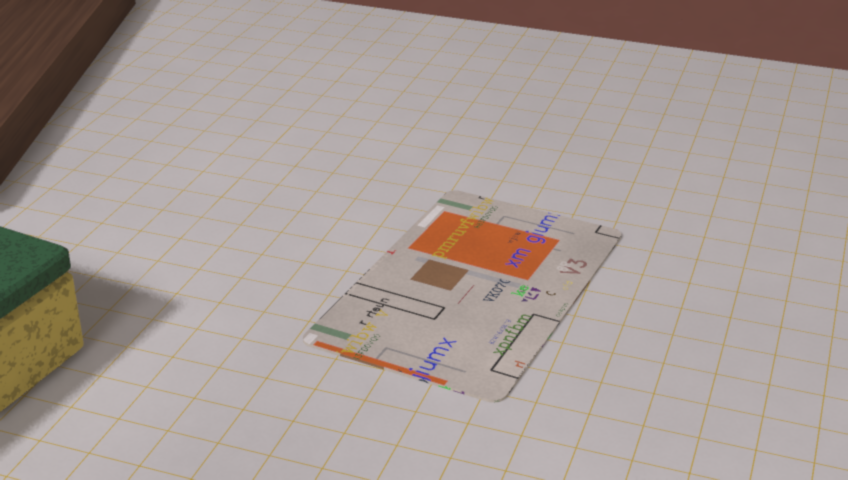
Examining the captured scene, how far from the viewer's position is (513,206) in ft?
1.228

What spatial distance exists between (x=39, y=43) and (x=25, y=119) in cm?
7.7

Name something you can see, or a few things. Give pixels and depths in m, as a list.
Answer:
- card (466, 294): 0.335 m

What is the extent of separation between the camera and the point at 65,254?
29.9 cm

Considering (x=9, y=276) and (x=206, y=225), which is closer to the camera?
(x=9, y=276)

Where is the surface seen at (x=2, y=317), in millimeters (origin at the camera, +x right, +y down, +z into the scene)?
(-92, 17, 285)

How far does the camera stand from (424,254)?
0.352m

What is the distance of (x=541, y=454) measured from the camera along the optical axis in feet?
0.929

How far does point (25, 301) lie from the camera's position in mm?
291

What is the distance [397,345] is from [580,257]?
0.208 feet

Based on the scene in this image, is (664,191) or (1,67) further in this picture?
(1,67)

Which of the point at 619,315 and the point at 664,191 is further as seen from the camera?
the point at 664,191

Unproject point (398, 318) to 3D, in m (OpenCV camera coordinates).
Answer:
(-0.006, 0.020, 0.326)

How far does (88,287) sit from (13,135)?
79mm

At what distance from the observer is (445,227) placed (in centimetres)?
36.4

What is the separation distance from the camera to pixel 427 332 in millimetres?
321

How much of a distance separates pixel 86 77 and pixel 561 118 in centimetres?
16.5

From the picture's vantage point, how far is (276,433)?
289mm
